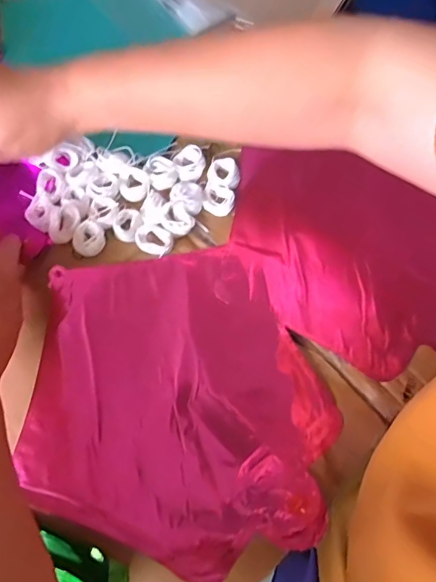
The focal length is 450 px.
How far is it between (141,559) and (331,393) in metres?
0.189

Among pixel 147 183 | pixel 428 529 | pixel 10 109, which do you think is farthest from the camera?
pixel 147 183

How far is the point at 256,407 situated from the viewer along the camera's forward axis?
1.174ft

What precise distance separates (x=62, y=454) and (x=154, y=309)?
131 millimetres

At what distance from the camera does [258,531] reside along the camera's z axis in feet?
1.073

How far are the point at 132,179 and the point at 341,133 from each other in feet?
0.627

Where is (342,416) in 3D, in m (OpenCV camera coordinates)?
(0.100, 0.101, 0.362)

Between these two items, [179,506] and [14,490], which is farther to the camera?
[179,506]

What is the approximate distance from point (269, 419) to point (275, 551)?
9.2 cm

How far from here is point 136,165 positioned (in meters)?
0.407

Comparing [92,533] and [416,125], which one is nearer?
[416,125]

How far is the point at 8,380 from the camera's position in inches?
13.96

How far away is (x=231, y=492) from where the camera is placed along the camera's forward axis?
33.1 centimetres

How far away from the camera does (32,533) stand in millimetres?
253

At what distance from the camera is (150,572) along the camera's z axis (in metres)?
0.321

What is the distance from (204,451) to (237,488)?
1.39 inches

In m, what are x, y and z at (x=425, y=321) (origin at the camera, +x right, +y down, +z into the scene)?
(0.183, 0.027, 0.395)

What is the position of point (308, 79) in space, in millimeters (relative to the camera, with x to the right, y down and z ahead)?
(57, -132, 281)

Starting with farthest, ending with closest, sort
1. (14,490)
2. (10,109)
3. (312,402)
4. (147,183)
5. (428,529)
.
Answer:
1. (147,183)
2. (312,402)
3. (10,109)
4. (14,490)
5. (428,529)

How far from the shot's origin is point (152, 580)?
320 millimetres

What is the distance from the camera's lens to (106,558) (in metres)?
0.316

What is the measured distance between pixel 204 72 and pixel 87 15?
9.41 inches

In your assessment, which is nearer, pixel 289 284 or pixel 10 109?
pixel 10 109
